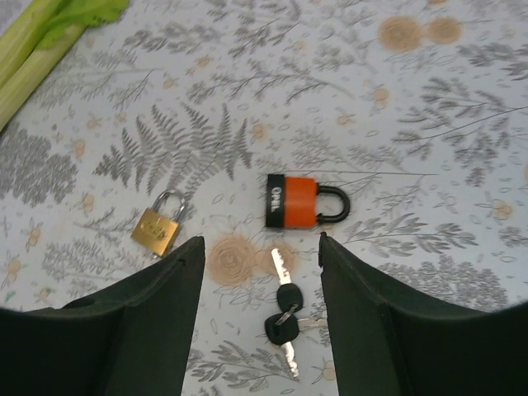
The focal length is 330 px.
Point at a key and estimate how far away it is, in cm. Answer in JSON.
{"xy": [290, 297], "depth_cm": 26.8}
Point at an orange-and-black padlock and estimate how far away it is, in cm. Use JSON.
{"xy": [290, 195], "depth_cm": 26.5}
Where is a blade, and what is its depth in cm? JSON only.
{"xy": [285, 278], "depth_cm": 27.5}
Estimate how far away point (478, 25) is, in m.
0.298
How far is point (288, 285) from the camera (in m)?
0.271
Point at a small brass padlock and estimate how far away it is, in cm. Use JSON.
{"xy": [154, 231], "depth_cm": 28.6}
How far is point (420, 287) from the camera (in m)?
0.263
